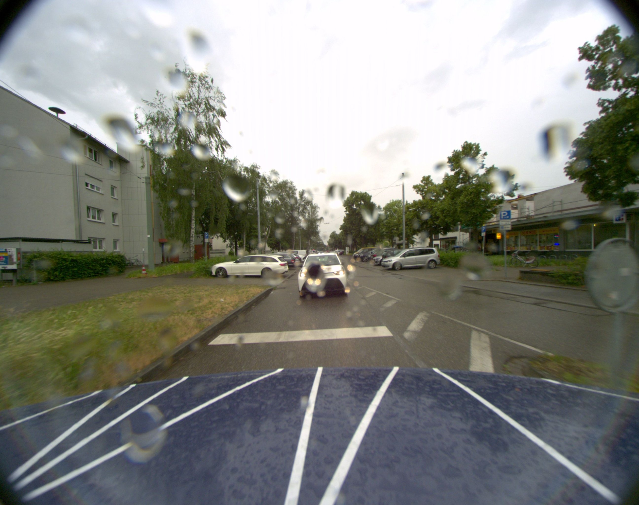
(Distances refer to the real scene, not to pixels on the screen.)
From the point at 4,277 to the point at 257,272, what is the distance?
1263cm

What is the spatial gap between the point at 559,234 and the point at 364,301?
23121 millimetres

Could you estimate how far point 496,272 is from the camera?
1393 cm

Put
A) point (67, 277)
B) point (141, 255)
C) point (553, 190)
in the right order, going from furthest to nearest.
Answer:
point (141, 255) → point (553, 190) → point (67, 277)

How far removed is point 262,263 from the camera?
14199 millimetres

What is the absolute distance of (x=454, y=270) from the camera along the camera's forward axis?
15661mm

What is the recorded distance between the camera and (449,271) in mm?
15627

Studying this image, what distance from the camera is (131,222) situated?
23.5 meters

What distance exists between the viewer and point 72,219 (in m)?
17.5

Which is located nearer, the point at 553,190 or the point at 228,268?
the point at 228,268

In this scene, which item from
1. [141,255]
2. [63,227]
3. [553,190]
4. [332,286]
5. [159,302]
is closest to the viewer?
[332,286]

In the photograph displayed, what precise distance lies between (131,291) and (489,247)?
3476cm

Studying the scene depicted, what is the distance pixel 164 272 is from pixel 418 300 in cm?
1604

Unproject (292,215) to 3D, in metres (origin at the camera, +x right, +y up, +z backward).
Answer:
(-5.98, 8.34, -47.66)

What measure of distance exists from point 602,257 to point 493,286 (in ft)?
50.2

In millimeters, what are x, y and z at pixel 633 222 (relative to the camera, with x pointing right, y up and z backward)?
(21127, 2213, -15150)

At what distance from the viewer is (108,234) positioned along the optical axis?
21.2 meters

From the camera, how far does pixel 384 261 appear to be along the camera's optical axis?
1780 centimetres

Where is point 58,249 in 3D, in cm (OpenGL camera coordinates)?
(-1547, 32, -1325)

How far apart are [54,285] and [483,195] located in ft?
95.3

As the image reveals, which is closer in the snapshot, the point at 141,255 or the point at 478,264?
the point at 478,264

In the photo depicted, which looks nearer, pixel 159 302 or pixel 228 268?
pixel 159 302

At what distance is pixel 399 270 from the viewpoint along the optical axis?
666 inches
